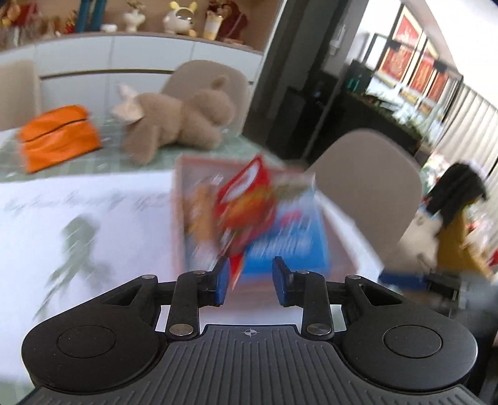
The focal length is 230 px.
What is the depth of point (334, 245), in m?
0.278
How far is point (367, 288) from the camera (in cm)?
8.3
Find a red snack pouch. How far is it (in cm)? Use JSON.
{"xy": [244, 207], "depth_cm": 25.6}
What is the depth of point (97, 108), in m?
0.927
